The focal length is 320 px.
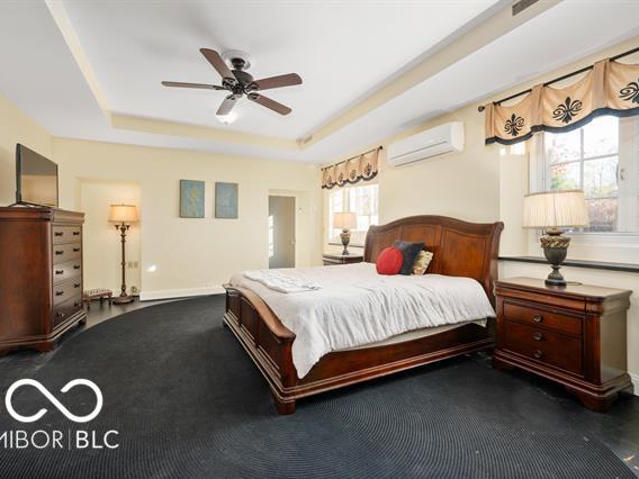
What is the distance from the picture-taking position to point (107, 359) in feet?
8.97

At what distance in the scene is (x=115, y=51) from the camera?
2.72 m

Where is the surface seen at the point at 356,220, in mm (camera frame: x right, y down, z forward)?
(583, -296, 5121)

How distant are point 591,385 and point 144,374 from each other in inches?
122

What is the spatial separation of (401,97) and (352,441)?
3.03m

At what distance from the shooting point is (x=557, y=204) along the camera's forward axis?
2314 millimetres

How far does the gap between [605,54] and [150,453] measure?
156 inches

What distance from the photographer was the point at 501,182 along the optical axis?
10.3ft

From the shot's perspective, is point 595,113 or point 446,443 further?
point 595,113

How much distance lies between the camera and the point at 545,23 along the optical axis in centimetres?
210

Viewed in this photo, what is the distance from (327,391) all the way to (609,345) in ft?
6.14

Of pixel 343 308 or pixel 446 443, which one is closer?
pixel 446 443

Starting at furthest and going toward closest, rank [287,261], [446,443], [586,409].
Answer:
[287,261] → [586,409] → [446,443]

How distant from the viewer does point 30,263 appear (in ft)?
9.51

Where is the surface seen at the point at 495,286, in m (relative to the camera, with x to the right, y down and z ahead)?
(1.44, 0.38, 2.65)

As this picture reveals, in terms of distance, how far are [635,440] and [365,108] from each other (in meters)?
3.50

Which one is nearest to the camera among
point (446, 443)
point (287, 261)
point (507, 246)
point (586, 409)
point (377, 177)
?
point (446, 443)

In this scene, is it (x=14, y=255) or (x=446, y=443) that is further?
(x=14, y=255)

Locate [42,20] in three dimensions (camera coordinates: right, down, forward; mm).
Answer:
(-1802, -1421, 2042)

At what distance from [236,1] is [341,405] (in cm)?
278

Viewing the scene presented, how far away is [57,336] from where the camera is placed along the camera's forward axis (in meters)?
3.02

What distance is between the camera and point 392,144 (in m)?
4.35

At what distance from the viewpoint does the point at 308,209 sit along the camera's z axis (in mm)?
6501
